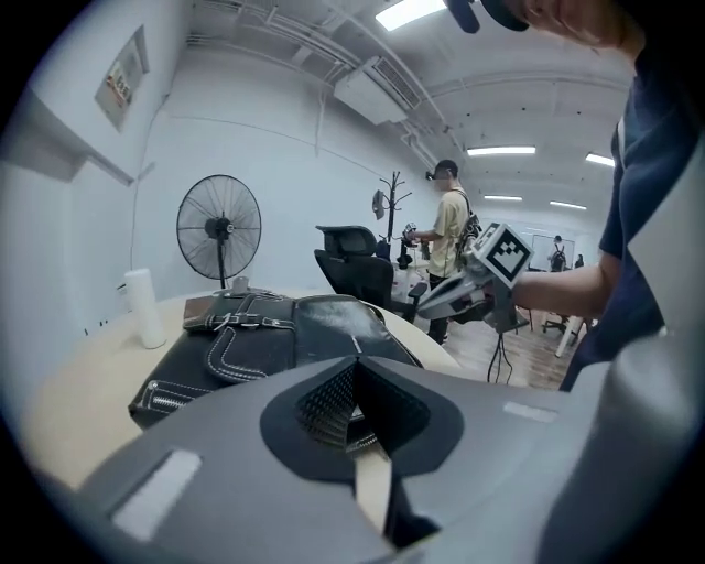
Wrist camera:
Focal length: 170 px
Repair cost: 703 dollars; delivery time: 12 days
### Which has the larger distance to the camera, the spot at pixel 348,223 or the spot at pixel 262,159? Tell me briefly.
The spot at pixel 348,223, I'd say.

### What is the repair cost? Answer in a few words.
703 dollars

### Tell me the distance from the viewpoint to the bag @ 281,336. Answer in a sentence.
It's roughly 0.18 m from the lens.

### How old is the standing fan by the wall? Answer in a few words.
Can't tell from the photo.

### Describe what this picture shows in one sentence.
A fisheye view from a gripper shows a black bag with white stitching on a round table in a white-walled room, with a standing fan, an office chair and people holding devices nearby.

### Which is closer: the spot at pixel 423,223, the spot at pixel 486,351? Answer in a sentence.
The spot at pixel 486,351 is nearer.

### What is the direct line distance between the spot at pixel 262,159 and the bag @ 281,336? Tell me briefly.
Around 1.87 m, point to point.

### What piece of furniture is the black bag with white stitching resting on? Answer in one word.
Table

